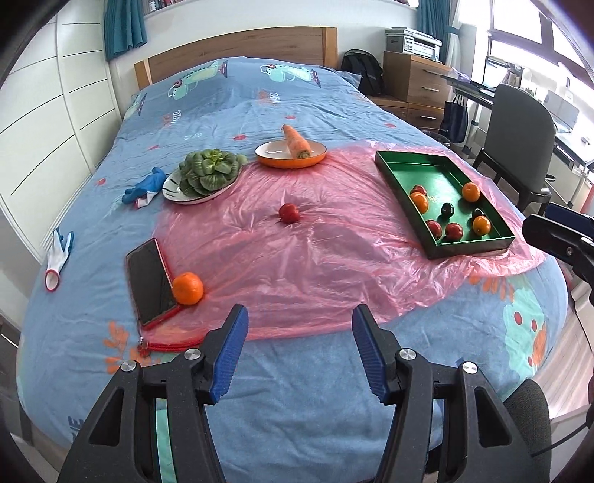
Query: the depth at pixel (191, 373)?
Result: Roughly 6.5 centimetres.
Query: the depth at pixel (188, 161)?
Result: Roughly 39.3 centimetres.
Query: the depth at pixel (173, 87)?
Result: Roughly 90.0 centimetres.
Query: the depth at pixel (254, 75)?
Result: Roughly 92.9 centimetres.
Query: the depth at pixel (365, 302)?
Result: Roughly 26.7 centimetres.
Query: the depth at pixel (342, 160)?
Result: Roughly 48.7 centimetres.
